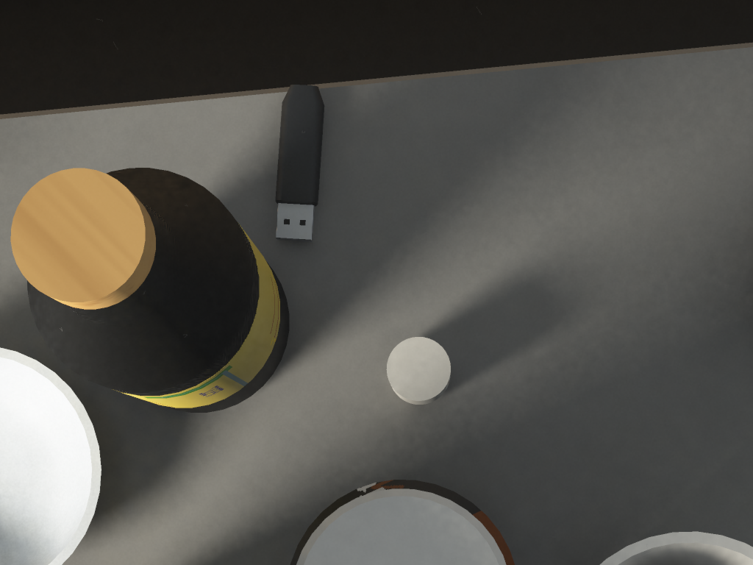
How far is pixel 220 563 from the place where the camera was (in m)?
0.679

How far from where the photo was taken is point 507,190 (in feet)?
2.261

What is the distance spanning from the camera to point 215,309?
0.533m

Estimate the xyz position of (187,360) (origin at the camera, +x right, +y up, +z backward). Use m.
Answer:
(-0.049, -0.020, -0.539)

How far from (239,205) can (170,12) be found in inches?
28.21

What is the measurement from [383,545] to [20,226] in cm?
15.3

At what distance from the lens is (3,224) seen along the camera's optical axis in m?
0.693

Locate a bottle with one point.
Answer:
(150, 287)

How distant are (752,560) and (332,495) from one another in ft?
0.543

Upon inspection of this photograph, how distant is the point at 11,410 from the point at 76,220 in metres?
0.237

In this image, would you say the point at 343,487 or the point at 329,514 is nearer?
the point at 329,514

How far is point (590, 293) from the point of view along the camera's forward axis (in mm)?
685

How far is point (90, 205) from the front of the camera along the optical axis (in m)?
0.459

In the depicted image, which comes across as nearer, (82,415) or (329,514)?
(329,514)

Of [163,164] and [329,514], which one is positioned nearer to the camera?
[329,514]

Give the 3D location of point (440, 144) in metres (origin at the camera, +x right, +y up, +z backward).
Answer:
(0.021, 0.046, -0.691)

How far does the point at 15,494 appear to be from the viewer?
26.76 inches

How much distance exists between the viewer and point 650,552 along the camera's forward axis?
583mm
